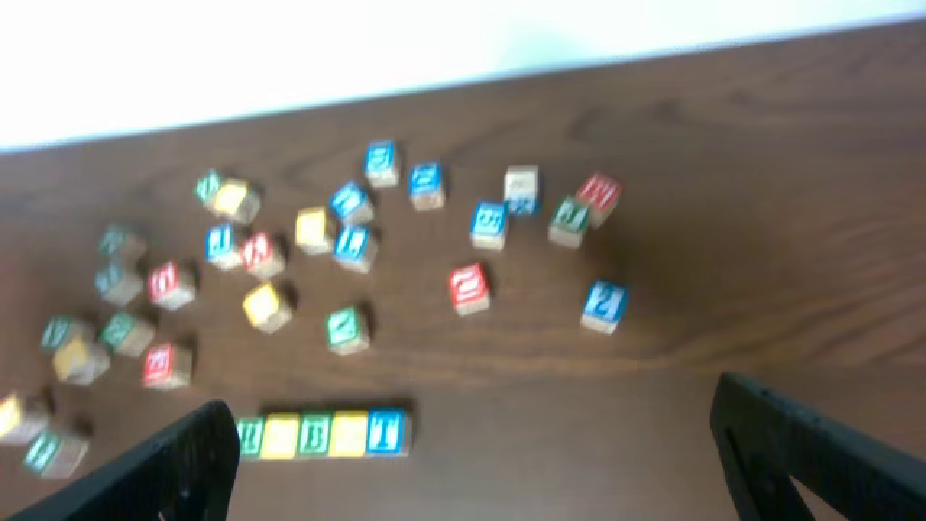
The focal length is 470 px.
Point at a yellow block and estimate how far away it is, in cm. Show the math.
Position in the image: (349, 426)
Endpoints: (346, 456), (350, 411)
Span in the image = sqrt((350 - 346)^2 + (456 - 411)^2) = 45 px
Real span: about 3.5 cm
Distance = focal length * real span / span in the image = 470 * 3.5 / 45 = 36.6 cm
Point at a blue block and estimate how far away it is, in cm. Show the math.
Position in the image: (387, 418)
Endpoints: (386, 410), (386, 455)
Span in the image = 455 - 410 = 45 px
Real span: about 3.4 cm
Distance = focal length * real span / span in the image = 470 * 3.4 / 45 = 35.5 cm
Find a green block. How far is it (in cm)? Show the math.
Position in the image: (316, 420)
Endpoints: (311, 456), (317, 413)
Span in the image = sqrt((317 - 311)^2 + (456 - 413)^2) = 43 px
Real span: about 3.4 cm
Distance = focal length * real span / span in the image = 470 * 3.4 / 43 = 37.2 cm
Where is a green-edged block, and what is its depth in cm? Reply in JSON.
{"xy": [249, 424], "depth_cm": 40.1}
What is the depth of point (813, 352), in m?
0.372
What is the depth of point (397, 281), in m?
0.466
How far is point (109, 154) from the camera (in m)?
0.622
